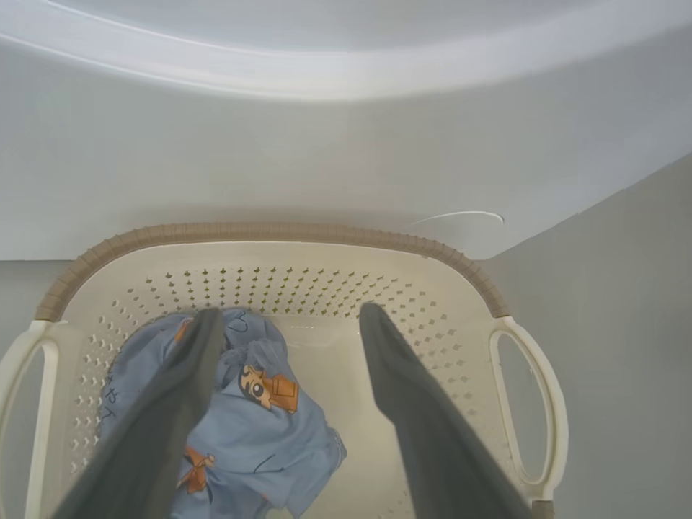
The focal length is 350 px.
Q: Determine the distance from pixel column 283, row 163 to pixel column 502, row 140. Answer in centimetres. No need to be exact.
A: 12
Q: How far is pixel column 502, row 140 from where the picture was taken, in centimetres? No need to be exact.
A: 21
Q: What's the length of the vector from pixel column 644, row 141 to pixel column 482, row 393, in centimetres? No need to be exact.
A: 19
Q: Let me know the depth of pixel column 283, row 163. Answer in centimetres. No need to be exact.
A: 20
Q: How far is pixel column 644, row 141 from me, looking through this camera, in centimetres? No need to be exact.
A: 24
Q: How far away does pixel column 347, row 252 sit from the point where this was shot, in centimetres? No need to be exact.
A: 26
Q: Camera-to-pixel column 336, row 32 range, in centimetres? No need to be exact.
A: 15
Q: Which is farther away in this picture, pixel column 482, row 393 or pixel column 390, row 49?
A: pixel column 482, row 393
